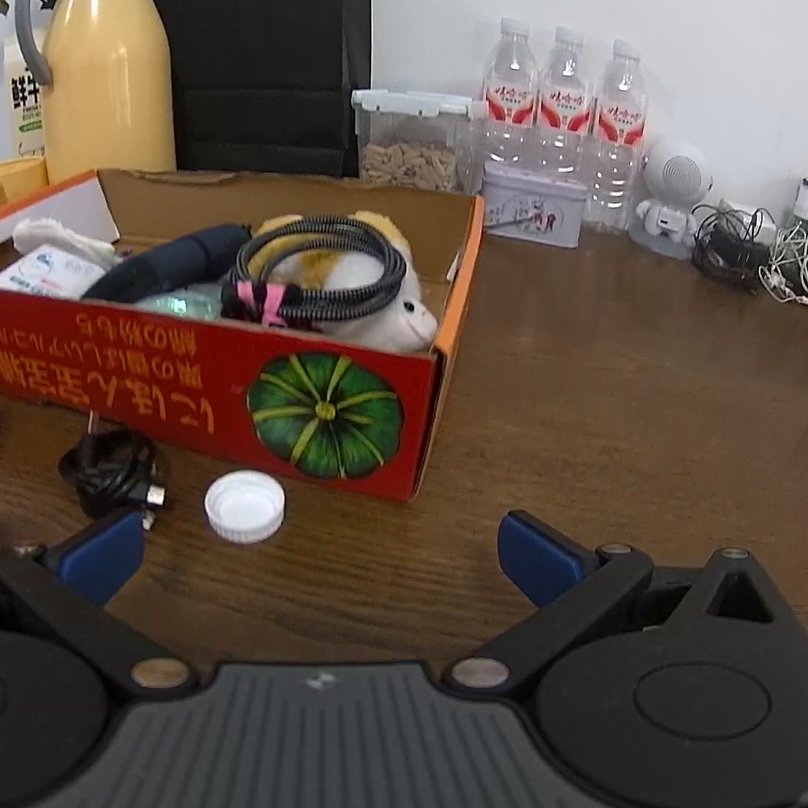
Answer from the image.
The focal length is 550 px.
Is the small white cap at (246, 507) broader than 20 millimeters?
Yes.
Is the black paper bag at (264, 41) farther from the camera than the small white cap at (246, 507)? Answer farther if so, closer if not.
farther
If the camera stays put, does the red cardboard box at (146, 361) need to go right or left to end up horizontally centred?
right
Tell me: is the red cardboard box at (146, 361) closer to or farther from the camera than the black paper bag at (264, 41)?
closer
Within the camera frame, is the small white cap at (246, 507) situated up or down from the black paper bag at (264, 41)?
down
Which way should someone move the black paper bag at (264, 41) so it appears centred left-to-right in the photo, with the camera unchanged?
right
